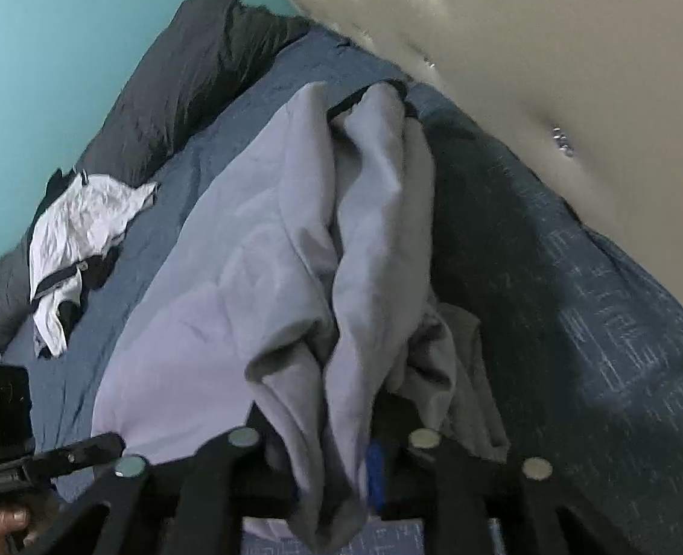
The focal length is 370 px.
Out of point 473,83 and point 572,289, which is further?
point 473,83

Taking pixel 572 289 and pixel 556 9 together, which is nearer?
pixel 556 9

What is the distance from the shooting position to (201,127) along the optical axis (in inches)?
32.68

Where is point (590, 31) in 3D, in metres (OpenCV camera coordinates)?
(0.089, -0.086, 0.086)

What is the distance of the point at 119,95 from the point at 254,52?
506 mm

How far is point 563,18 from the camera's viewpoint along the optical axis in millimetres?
94

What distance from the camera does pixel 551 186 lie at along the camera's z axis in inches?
8.58

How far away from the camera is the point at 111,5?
0.731 m

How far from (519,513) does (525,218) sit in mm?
186

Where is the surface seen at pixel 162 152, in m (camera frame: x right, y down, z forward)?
(-0.469, -0.327, 0.853)

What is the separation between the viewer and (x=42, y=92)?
82.7 cm

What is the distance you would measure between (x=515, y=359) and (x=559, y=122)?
12.4 centimetres

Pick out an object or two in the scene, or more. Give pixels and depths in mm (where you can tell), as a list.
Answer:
- teal wall [2,10]
- dark grey duvet roll [189,70]: 721 mm
- white-and-black garment [86,227]: 849 mm

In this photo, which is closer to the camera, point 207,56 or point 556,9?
point 556,9

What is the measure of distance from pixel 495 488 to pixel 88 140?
55.95 inches

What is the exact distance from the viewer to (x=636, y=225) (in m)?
0.138

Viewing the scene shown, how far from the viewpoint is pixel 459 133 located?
0.918 ft

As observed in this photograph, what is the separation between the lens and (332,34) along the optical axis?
2.015 feet
